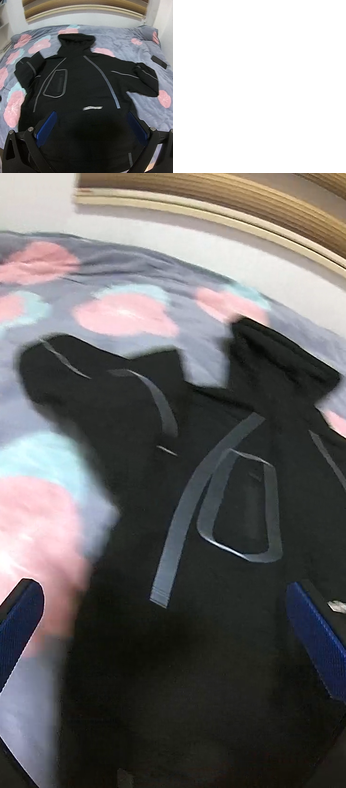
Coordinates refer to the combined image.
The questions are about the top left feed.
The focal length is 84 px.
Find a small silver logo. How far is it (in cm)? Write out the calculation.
Location: (92, 107)
Endpoints: (82, 108), (102, 107)
Size in the image = √((102 - 82)² + (108 - 107)²) = 20 px
Real size ≈ 7.9 cm
Distance = focal length · real size / size in the image = 84 · 7.9 / 20 = 33.2 cm
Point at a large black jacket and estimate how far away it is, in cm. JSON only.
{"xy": [79, 80], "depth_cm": 39.4}
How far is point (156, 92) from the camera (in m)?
0.362
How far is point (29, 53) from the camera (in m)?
0.525
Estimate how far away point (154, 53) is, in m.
0.555
